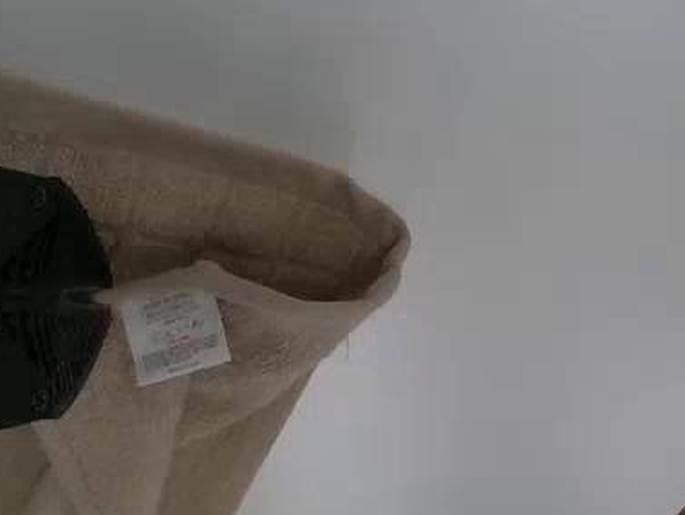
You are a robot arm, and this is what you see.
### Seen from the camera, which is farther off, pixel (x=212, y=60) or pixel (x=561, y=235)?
pixel (x=561, y=235)

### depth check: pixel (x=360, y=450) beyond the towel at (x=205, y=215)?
yes

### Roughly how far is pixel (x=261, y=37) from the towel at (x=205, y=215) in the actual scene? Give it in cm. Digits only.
6.6

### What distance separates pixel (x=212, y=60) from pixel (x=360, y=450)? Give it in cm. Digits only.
22.0

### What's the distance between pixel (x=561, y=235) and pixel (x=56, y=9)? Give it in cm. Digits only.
22.7

